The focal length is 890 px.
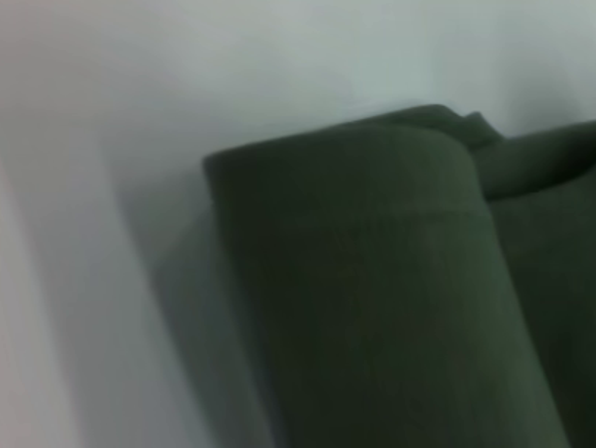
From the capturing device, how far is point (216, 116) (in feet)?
0.706

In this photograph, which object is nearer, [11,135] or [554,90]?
[11,135]

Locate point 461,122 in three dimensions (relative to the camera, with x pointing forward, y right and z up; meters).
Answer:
(0.285, 0.052, 0.032)

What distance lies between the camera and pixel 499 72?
320 mm

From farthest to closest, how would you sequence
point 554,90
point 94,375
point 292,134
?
point 554,90
point 292,134
point 94,375

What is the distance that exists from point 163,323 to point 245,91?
6.7 cm

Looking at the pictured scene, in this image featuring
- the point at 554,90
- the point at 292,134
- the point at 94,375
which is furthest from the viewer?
the point at 554,90

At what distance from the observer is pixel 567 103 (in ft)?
1.152

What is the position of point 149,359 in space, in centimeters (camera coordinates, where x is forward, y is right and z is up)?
(18.2, -3.0, -2.7)

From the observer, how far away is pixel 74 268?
176 millimetres

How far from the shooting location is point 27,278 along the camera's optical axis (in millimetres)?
169

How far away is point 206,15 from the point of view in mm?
224

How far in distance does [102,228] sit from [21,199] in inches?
0.68

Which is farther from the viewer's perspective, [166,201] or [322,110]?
[322,110]

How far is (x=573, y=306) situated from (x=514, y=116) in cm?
7.3

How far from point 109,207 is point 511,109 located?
0.178 m

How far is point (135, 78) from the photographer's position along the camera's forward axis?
0.202 metres

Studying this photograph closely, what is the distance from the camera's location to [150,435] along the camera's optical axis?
0.579ft

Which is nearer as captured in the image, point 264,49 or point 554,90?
point 264,49

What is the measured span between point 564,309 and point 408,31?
10.2 centimetres

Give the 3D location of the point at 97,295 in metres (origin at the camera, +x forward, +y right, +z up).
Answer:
(0.178, -0.039, -0.014)

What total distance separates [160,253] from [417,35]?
0.445 feet

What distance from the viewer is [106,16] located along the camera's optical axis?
20.2 cm
